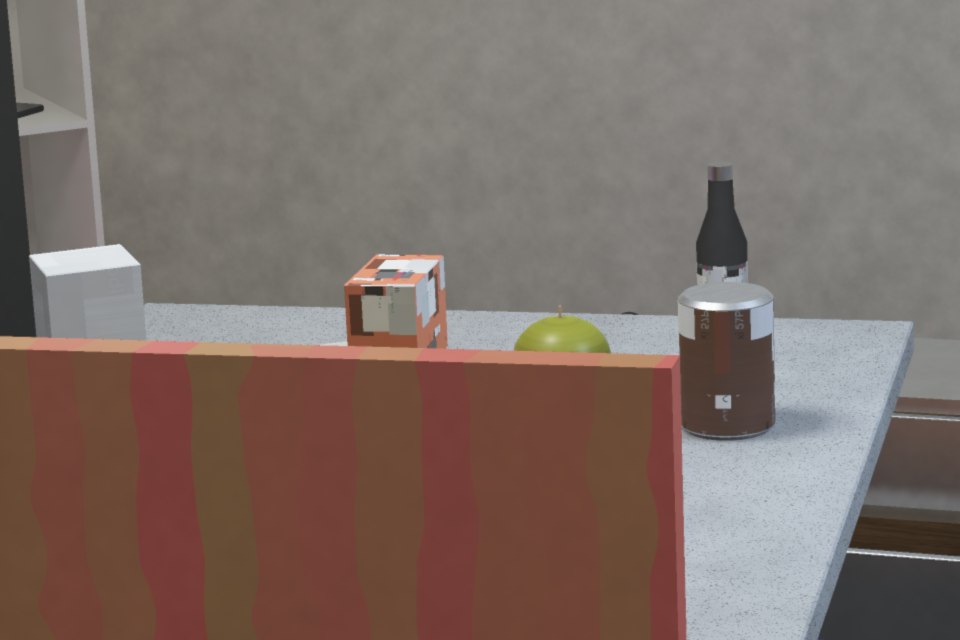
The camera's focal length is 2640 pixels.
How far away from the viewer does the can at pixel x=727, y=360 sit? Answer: 202 cm
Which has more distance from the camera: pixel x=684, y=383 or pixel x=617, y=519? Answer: pixel x=684, y=383
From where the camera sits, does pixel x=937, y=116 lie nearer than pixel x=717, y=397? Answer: no
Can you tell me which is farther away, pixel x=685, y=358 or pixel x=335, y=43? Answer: pixel x=335, y=43
